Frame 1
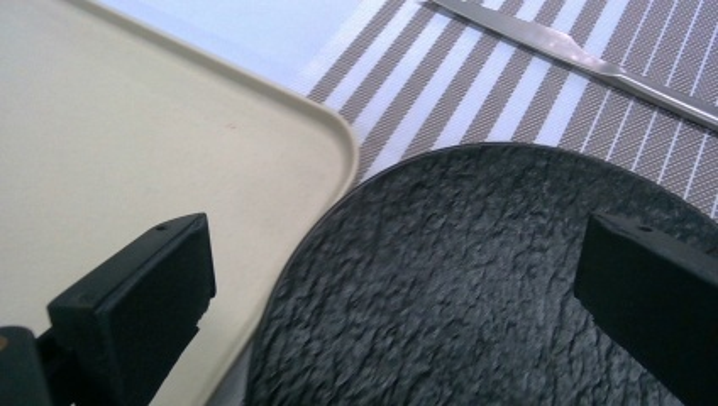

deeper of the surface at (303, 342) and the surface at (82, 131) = surface at (82, 131)
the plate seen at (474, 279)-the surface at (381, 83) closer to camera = plate seen at (474, 279)
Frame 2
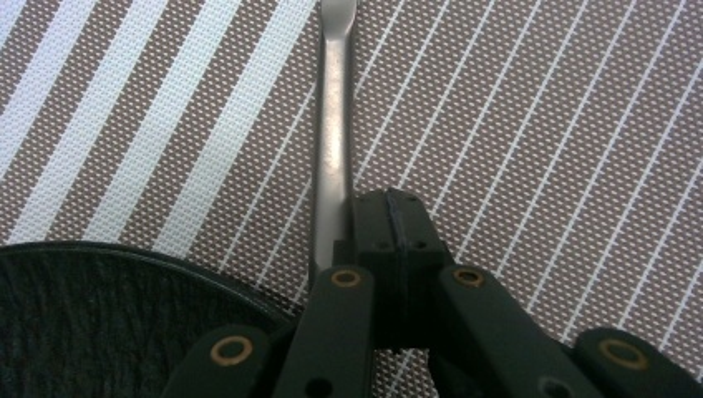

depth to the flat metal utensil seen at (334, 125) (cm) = 11.0
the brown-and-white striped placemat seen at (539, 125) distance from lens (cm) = 11.2
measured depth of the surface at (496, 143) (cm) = 11.2
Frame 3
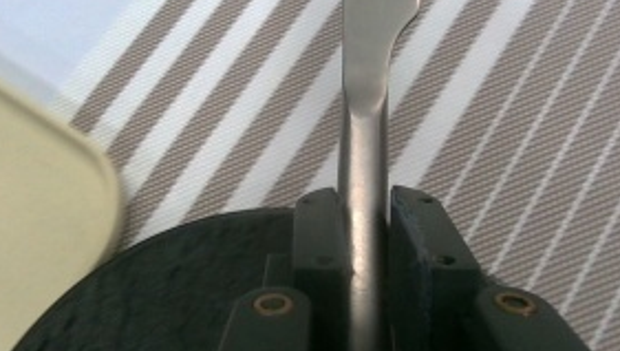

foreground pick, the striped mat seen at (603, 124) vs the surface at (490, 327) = surface at (490, 327)
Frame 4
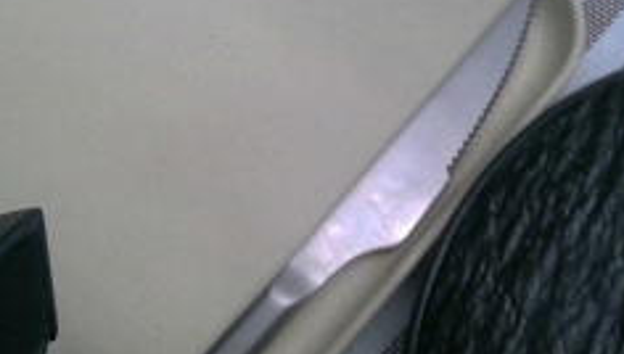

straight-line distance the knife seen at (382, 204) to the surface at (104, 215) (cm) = 8.4
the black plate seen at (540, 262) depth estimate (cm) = 14.8
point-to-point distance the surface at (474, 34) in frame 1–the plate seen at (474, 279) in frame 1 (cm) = 15.8
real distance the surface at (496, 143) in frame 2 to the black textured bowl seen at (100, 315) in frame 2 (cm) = 12.4
